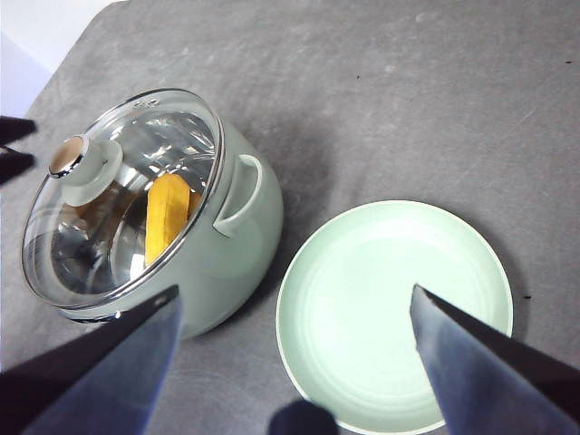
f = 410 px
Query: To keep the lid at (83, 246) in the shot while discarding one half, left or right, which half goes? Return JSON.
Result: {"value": "right"}
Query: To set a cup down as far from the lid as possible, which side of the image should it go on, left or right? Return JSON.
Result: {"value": "right"}
